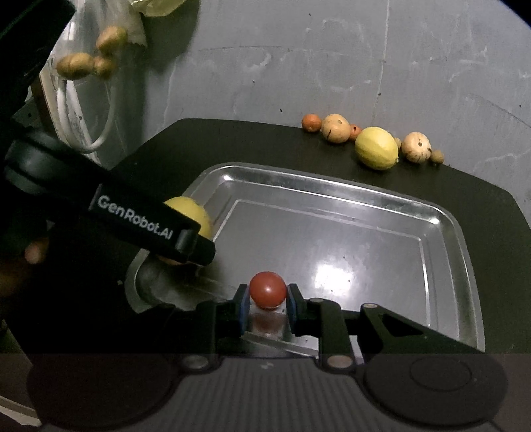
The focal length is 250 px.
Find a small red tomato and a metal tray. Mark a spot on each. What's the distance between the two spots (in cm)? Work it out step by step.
Small red tomato: at (268, 290), depth ≈ 14.8 cm
Metal tray: at (351, 243), depth ≈ 23.2 cm
Offset in the image plane ≈ 8.3 cm
Depth offset = 23.2 − 14.8 = 8.4 cm
Straight-line distance = √(offset in the image plane² + depth offset²) = √(8.3² + 8.4²) = 11.8 cm
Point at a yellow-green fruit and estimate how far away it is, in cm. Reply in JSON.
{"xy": [375, 147], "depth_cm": 28.5}
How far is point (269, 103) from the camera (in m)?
0.387
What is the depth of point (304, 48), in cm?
30.3
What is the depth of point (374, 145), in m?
0.285
